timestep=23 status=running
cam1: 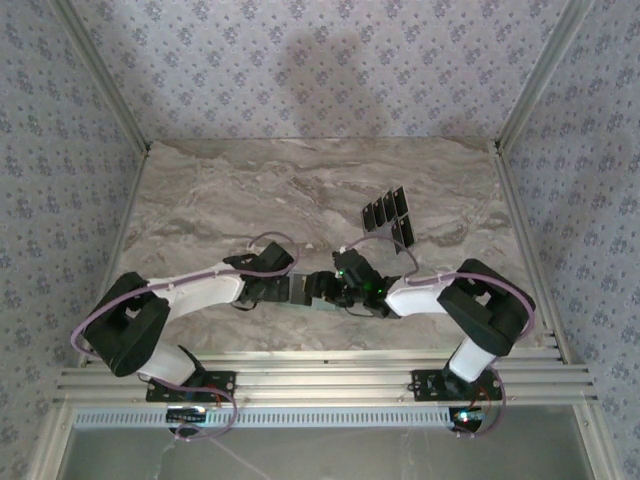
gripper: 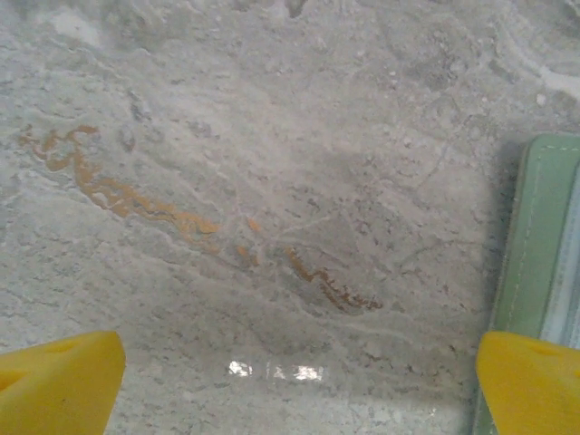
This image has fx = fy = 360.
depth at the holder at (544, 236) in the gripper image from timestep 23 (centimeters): 9.0
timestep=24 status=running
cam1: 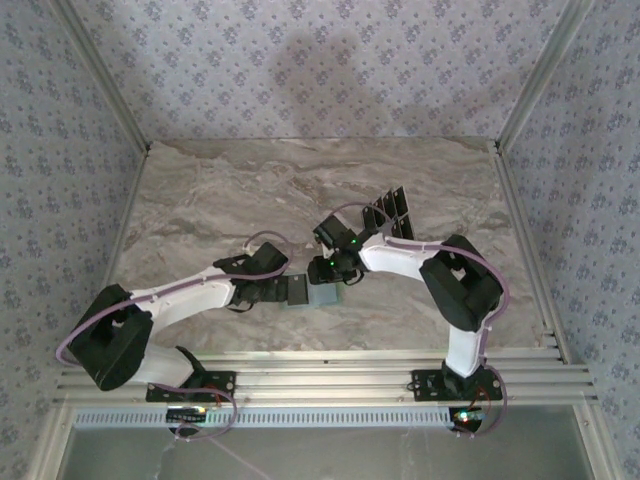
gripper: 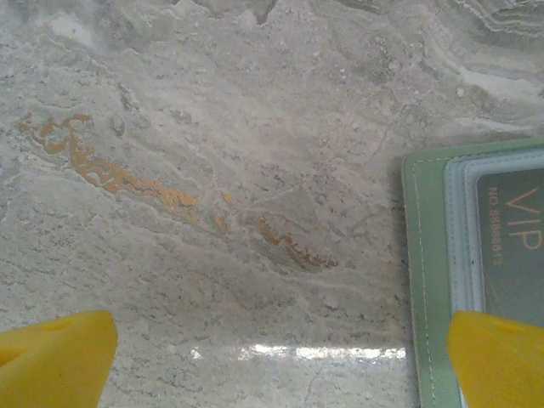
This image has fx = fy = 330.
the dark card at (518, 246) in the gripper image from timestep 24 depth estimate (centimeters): 10.5
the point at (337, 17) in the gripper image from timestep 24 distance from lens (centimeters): 11.4
